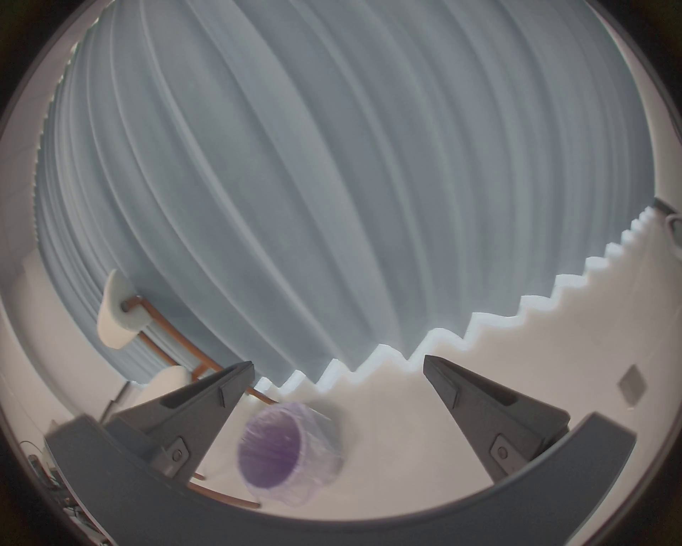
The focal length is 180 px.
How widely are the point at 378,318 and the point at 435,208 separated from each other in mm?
352

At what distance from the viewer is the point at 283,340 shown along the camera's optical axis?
22.14 inches

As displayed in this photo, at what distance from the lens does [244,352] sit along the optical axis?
0.610m

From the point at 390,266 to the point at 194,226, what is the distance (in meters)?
0.496

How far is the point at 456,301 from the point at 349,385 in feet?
1.588

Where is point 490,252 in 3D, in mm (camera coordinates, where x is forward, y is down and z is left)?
(400, -56, -396)

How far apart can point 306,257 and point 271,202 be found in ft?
0.500

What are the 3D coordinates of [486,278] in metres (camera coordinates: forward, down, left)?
(0.449, 0.016, -0.428)

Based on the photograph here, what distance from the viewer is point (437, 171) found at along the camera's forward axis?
29.8 centimetres

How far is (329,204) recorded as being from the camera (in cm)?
35.6

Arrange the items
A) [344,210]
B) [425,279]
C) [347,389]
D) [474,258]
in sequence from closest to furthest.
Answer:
1. [344,210]
2. [474,258]
3. [425,279]
4. [347,389]

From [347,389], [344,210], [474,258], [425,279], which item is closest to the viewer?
[344,210]

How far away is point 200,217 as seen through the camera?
39.0 cm

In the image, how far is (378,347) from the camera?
67.4cm

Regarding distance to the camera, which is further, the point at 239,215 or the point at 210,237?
the point at 210,237

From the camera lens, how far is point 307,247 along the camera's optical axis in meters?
0.439

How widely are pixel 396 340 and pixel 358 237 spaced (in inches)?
15.64

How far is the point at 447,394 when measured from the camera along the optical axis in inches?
2.77

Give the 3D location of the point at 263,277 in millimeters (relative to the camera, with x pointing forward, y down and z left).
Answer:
(512, 11, 225)

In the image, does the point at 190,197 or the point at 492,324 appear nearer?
the point at 190,197

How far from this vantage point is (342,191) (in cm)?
30.9

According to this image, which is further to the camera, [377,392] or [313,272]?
[377,392]
